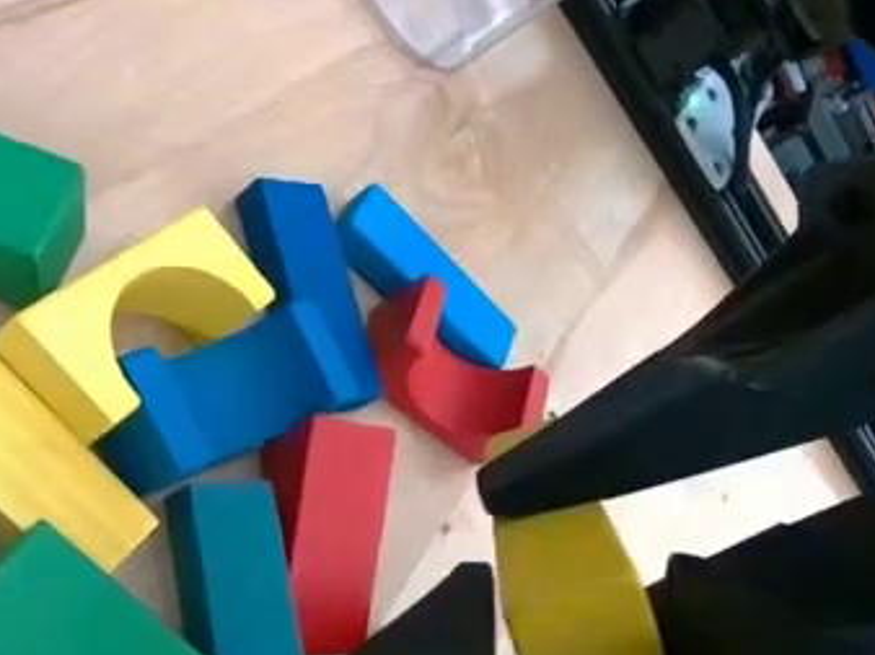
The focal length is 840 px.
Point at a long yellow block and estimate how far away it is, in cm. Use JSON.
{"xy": [570, 586], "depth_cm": 9.1}
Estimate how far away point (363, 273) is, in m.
0.28
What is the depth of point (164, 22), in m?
0.25
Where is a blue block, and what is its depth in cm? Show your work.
Location: (397, 252)
Edge pixels: (346, 207), (504, 364)
Size in pixels = sqrt((504 - 346)^2 + (364 - 207)^2) = 223 px
Actual size: about 7.7 cm
Depth = focal length * actual size / size in pixels = 840 * 7.7 / 223 = 29.0 cm
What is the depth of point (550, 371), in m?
0.35
